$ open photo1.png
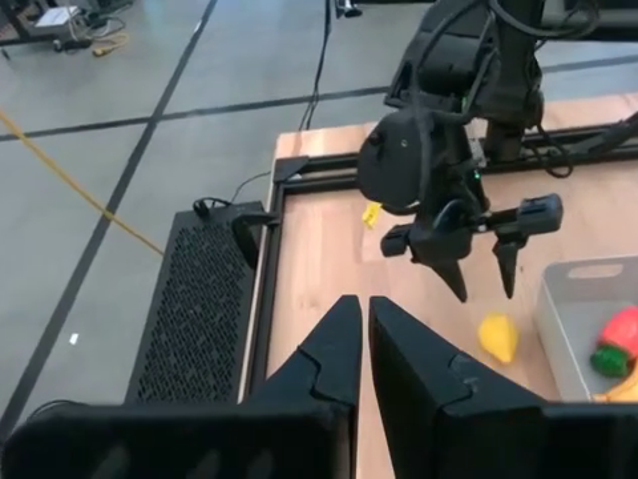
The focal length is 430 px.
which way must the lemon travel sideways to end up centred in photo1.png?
left

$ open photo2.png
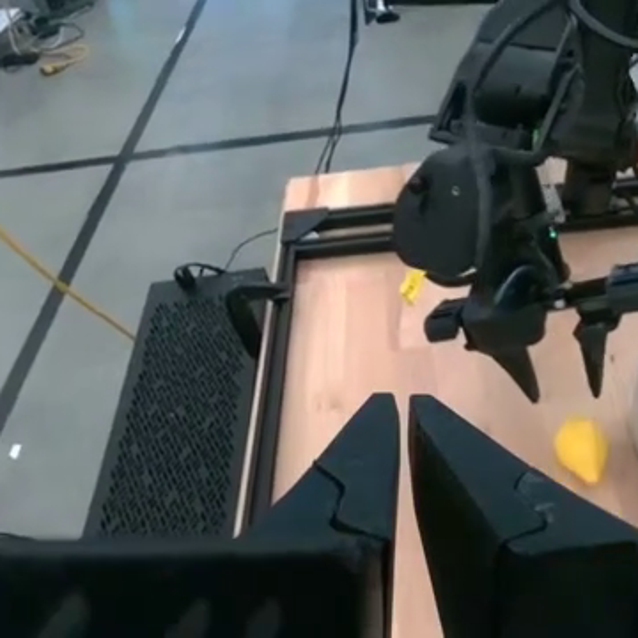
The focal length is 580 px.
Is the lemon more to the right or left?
right

